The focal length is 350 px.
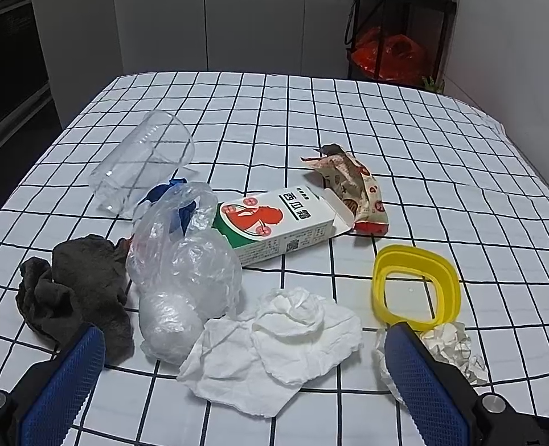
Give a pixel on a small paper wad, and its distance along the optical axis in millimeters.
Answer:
(454, 347), 184 millimeters

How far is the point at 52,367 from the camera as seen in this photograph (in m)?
0.073

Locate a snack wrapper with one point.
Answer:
(351, 185)

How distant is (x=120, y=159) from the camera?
0.290 m

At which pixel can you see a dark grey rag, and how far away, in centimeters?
[84,299], 20.7 centimeters

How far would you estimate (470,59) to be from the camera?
0.699 meters

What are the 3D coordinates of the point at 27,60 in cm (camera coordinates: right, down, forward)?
(-60.4, -41.9, 64.4)

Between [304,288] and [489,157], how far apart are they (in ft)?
1.211

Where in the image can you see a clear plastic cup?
(142, 171)

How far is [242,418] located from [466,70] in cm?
89.5

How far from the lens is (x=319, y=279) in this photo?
26.2 centimetres

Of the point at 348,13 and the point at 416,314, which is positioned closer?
the point at 416,314

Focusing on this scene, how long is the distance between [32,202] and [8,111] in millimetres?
525

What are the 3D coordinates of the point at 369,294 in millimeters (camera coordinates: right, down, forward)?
(72, 53, 253)

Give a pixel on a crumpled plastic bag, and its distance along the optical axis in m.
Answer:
(185, 270), 0.207 m

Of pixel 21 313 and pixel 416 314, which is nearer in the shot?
pixel 21 313

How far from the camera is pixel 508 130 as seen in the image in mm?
582

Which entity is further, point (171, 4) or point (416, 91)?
point (171, 4)

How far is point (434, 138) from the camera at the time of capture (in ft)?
1.492

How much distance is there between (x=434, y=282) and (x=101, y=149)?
1.299 feet

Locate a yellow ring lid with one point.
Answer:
[416, 284]

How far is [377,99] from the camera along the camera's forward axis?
1.747ft

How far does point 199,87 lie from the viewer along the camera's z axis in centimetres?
53.3
